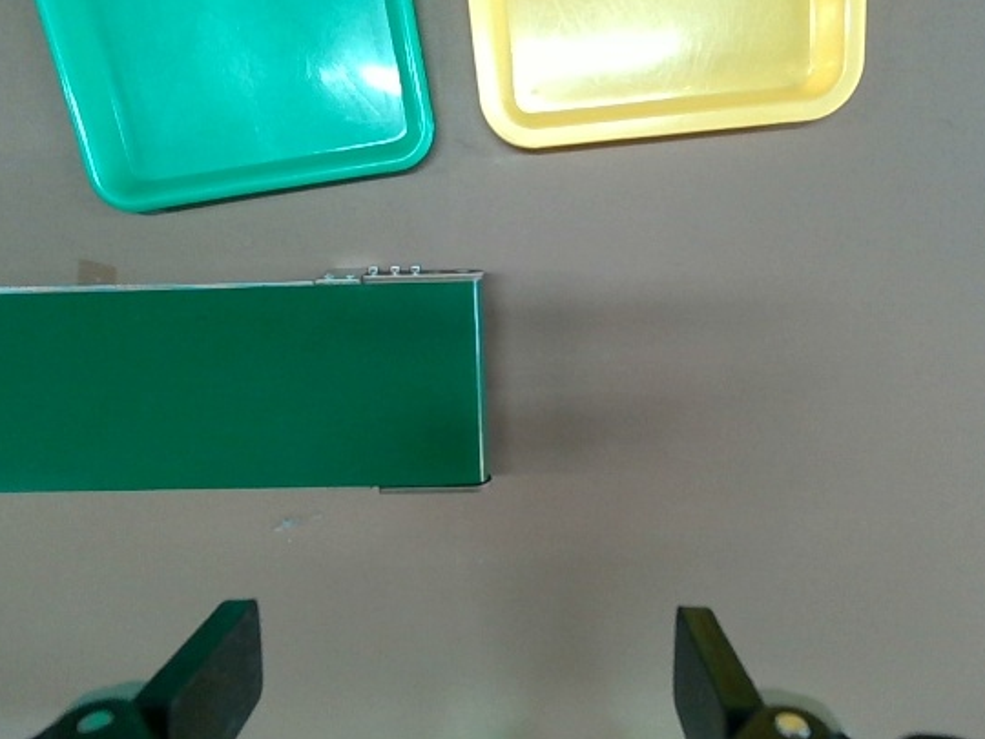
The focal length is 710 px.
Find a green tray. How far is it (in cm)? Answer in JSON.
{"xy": [238, 61], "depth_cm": 50.7}
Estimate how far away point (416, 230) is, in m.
0.540
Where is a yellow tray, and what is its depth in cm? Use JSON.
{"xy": [628, 30], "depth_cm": 49.9}
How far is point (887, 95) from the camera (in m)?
0.512
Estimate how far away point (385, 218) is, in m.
0.537
